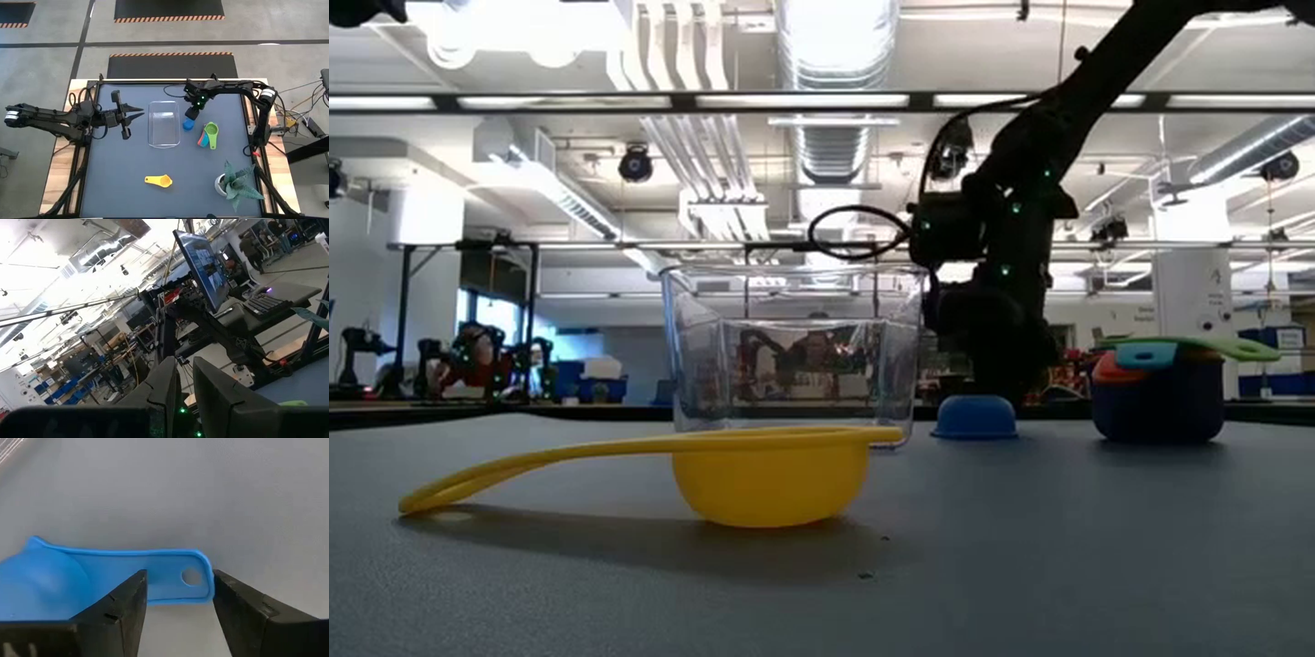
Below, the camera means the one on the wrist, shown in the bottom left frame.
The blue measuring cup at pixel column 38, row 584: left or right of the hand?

Left

